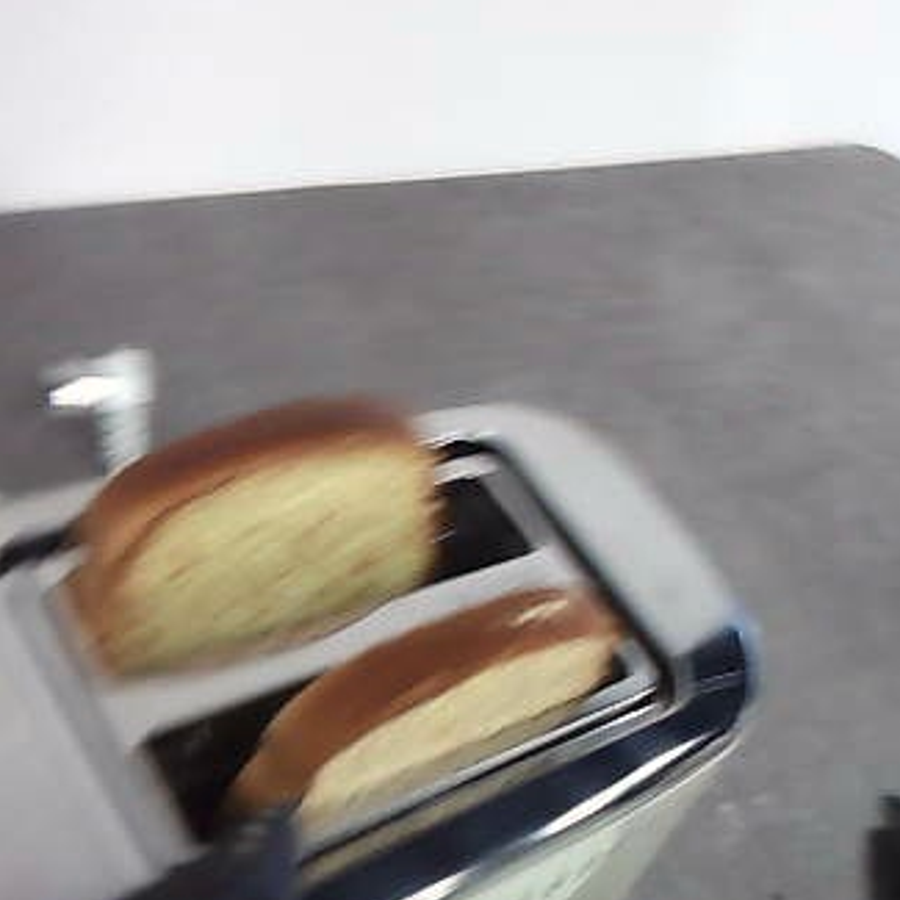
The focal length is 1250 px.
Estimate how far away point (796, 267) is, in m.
0.94
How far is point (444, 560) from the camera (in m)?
0.39
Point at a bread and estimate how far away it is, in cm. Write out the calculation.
Position in the image: (264, 530)
Opposite edges: (71, 594), (431, 474)
Span in pixels = √((431 − 71)² + (594 − 474)²) = 379 px
Actual span ≈ 10.1 cm
Distance = focal length × actual span ÷ span in pixels = 1250 × 10.1 ÷ 379 = 33.3 cm
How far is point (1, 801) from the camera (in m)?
0.29
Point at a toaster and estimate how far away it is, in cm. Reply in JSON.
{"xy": [9, 782], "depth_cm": 29.6}
